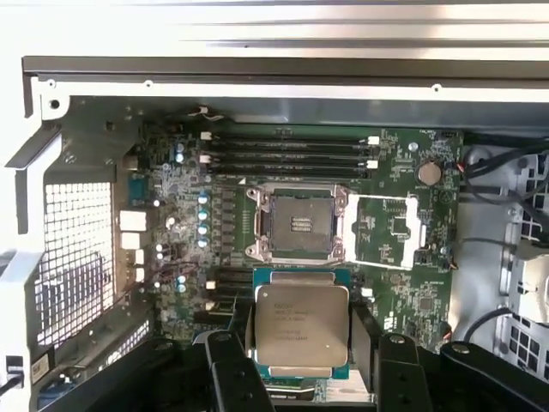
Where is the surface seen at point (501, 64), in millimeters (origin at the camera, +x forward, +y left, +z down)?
(155, -105, -67)

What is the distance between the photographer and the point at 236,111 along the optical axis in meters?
0.28

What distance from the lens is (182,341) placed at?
33.9 cm

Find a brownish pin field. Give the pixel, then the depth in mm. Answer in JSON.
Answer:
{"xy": [298, 225], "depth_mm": 317}

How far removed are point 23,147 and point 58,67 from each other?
47 millimetres

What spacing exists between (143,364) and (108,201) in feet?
0.74

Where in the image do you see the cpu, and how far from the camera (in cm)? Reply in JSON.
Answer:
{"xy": [302, 326], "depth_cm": 15.5}

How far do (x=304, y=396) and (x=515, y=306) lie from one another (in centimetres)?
16.9

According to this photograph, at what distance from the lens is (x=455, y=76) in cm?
15.7

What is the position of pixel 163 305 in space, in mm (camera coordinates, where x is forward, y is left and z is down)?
(336, 111, 95)

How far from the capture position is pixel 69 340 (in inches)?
9.36

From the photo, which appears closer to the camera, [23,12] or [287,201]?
[23,12]

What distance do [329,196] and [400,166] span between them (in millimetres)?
70

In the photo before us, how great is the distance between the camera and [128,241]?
302 mm

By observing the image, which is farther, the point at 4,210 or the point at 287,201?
the point at 287,201

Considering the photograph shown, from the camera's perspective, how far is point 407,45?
0.16m

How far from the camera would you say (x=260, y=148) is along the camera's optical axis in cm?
31.1

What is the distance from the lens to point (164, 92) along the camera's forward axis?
16.6 centimetres
